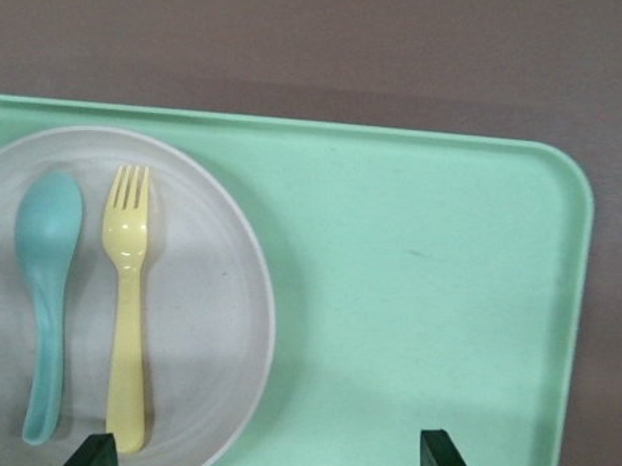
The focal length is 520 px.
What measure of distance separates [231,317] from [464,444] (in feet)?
0.465

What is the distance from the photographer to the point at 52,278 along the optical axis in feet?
0.888

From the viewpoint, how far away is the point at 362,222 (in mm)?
274

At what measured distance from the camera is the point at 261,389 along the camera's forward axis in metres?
0.253

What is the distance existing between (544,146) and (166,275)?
206 millimetres

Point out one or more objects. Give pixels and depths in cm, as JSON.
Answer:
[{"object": "plate", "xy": [215, 320], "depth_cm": 27.7}, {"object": "fork", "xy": [128, 332], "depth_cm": 27.7}, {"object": "tray", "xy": [433, 320], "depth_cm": 27.2}]

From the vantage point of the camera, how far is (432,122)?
0.272m

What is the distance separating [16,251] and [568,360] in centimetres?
29.6

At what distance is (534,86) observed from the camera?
26.8 cm

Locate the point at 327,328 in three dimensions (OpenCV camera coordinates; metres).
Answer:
(0.009, 0.052, 0.277)

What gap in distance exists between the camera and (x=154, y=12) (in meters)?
0.283

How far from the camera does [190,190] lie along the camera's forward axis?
10.77 inches

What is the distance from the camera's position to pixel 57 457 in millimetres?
277

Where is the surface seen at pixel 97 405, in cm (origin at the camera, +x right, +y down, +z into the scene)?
(-12.1, 9.8, 28.4)
